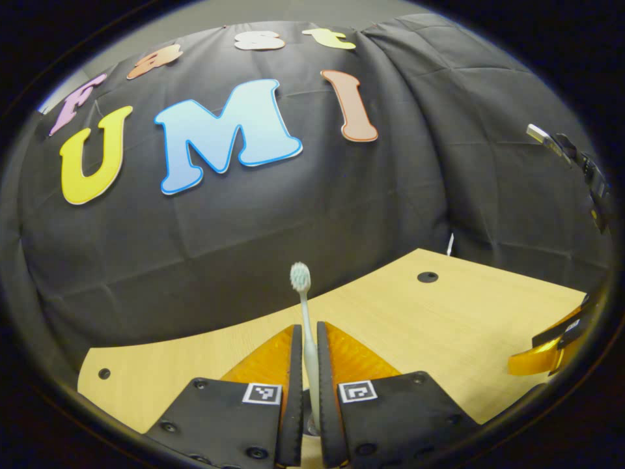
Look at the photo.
Prompt: camera to the spot at pixel (x=458, y=204) distance pls
(A) 520 mm
(B) 284 mm
Response: A

Prompt: camera to the spot at pixel (x=409, y=176) distance pls
(A) 327 mm
(B) 796 mm
(C) 209 mm
(D) 510 mm
Response: D

Prompt: camera to the spot at pixel (x=379, y=260) distance pls
(A) 311 mm
(B) 566 mm
Response: B

Prompt: camera to the spot at pixel (x=183, y=324) distance pls
(A) 134 mm
(B) 79 mm
(C) 387 mm
(D) 228 mm
Response: C

